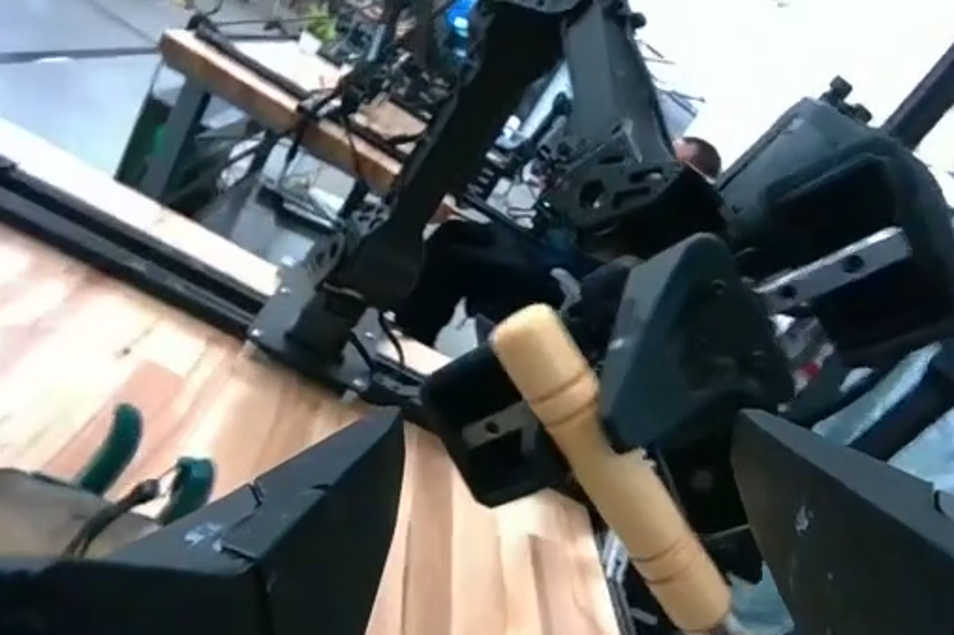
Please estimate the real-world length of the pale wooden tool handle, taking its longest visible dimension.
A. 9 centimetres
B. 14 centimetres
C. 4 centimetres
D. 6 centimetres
A
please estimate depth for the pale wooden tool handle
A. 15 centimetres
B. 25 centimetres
A
